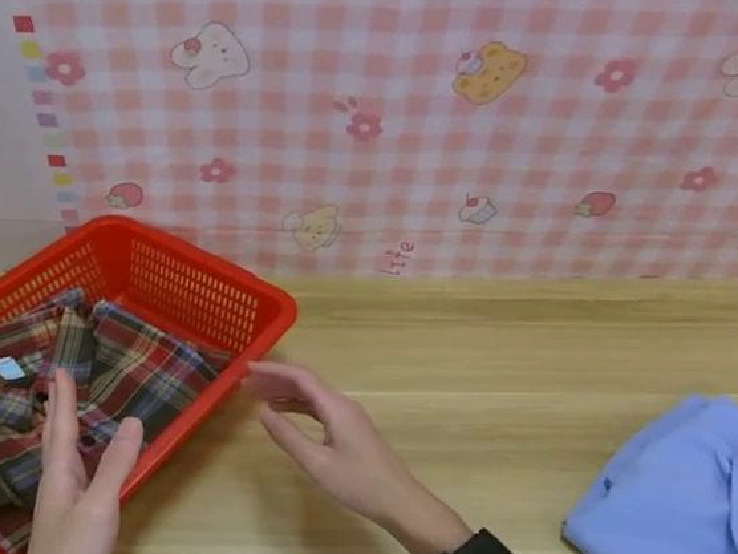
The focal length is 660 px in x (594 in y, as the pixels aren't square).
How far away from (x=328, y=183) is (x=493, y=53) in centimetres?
21.5

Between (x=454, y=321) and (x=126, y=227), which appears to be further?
(x=454, y=321)

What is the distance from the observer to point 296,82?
1.990 feet

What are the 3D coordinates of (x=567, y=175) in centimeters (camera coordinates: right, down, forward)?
(20.5, -12.0, 72.7)

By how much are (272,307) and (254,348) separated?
5.5cm

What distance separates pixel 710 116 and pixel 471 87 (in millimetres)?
241

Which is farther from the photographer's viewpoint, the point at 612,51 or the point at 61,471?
the point at 612,51

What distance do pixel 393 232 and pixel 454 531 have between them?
386mm

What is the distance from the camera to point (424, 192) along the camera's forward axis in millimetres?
728

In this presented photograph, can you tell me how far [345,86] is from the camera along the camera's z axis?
618 mm

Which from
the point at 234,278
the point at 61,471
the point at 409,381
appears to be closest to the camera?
the point at 61,471

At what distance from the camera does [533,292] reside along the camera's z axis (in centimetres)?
82.4

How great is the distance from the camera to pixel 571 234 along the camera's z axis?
795mm

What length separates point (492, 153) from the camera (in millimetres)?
700

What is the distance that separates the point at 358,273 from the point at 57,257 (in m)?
0.34

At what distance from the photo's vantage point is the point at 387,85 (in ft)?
2.03

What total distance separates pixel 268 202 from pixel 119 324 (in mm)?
214

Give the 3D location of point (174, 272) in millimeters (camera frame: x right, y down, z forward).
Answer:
(-208, -4, 691)

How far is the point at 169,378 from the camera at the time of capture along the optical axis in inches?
24.03

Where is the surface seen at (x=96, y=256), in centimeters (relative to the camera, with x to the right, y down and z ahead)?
(-30.2, -2.3, 70.4)

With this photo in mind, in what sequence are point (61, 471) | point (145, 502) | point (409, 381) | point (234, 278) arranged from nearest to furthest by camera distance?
point (61, 471) < point (145, 502) < point (234, 278) < point (409, 381)

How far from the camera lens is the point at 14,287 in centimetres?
61.2
